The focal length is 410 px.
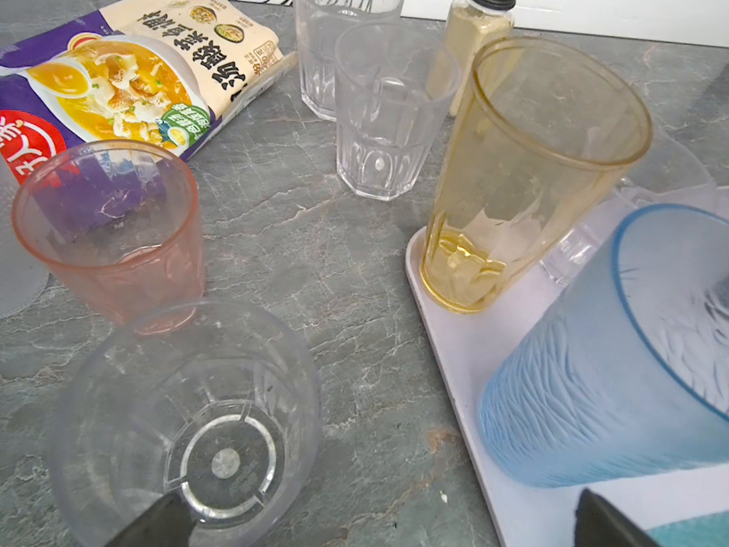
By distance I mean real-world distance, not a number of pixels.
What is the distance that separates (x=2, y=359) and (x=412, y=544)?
0.763 ft

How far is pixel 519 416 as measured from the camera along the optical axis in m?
0.190

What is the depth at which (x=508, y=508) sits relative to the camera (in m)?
0.217

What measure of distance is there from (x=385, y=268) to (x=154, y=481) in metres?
0.175

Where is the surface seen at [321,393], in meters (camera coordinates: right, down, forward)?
(-0.024, 0.065, 0.238)

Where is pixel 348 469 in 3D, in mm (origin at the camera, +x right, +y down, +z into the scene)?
(-8, 98, 219)

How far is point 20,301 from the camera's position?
0.768 ft

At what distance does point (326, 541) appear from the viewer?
0.201 metres

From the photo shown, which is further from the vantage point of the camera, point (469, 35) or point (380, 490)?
point (469, 35)

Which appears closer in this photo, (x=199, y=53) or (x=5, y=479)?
(x=5, y=479)

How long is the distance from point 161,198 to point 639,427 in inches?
9.70

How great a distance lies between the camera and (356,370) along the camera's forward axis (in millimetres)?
248

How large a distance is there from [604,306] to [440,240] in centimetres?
11.6

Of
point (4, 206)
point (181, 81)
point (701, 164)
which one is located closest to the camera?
point (4, 206)

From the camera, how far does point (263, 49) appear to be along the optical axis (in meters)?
0.347

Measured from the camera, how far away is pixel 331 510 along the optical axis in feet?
0.684

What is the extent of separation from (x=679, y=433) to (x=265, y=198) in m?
0.270

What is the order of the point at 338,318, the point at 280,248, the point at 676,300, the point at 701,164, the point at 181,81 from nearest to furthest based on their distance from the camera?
1. the point at 676,300
2. the point at 338,318
3. the point at 280,248
4. the point at 181,81
5. the point at 701,164

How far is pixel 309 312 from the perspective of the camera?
0.264 meters

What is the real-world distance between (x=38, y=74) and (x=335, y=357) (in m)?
0.294

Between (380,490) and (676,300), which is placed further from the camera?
(380,490)

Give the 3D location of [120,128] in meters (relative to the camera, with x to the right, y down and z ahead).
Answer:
(-0.175, -0.097, 0.305)

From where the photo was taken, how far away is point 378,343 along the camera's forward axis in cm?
25.9
